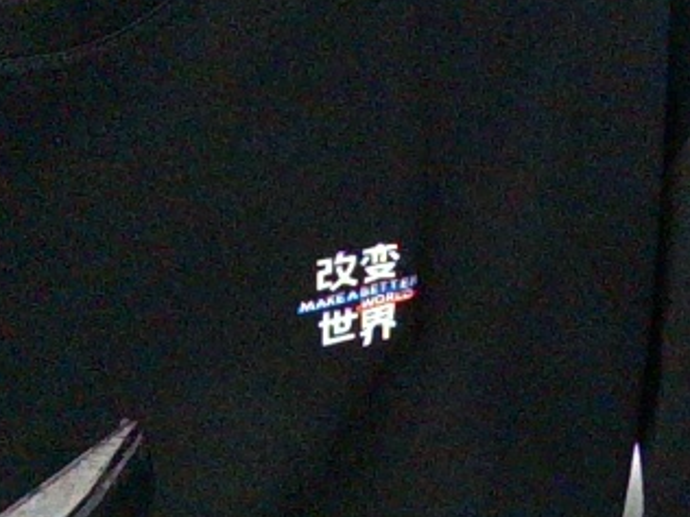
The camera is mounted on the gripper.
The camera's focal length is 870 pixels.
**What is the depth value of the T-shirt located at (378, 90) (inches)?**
~11.9 inches

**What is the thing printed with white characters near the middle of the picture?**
It is a piece of black clothing that looks like a shirt.

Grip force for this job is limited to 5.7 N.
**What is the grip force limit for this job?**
5.7 N

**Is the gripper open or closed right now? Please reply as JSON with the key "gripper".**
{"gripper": "open"}

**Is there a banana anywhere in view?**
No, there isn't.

